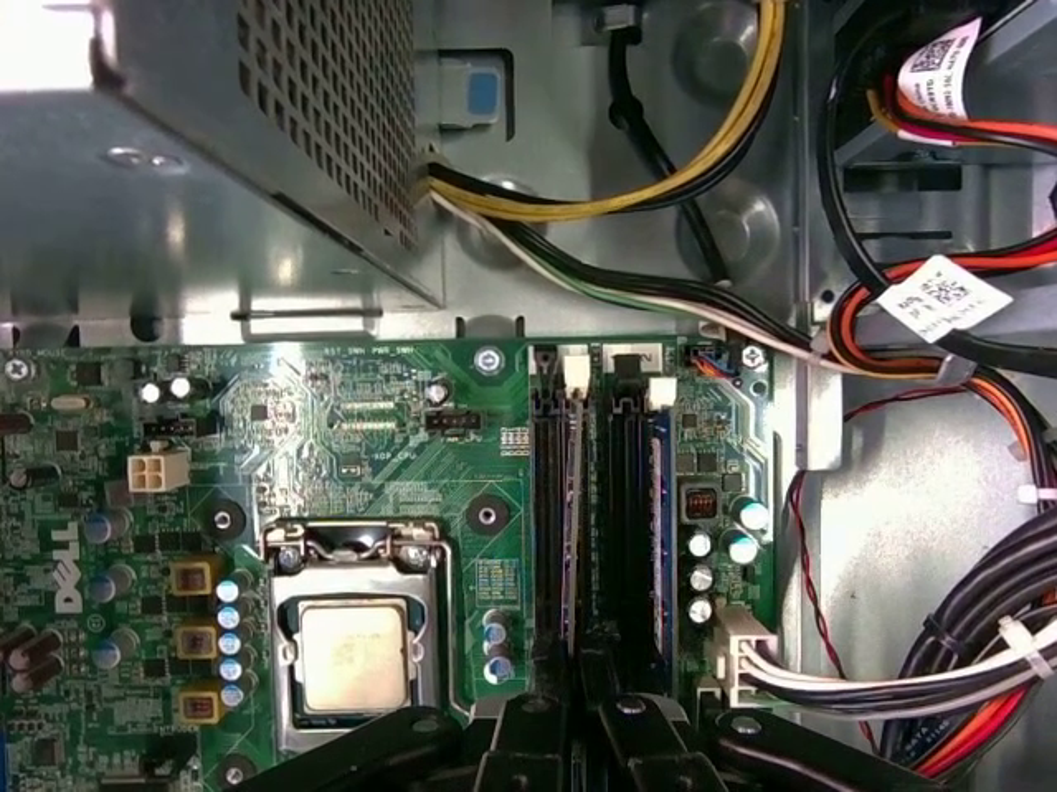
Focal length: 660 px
- Is the motherboard near <270, 545> farther from the right or left edge of the photo?
a) right b) left
- a)
- Turning the picture 90 degrees clockwise into portrait, which half would hold the processor socket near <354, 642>, the top or bottom?
a) top b) bottom
- a)
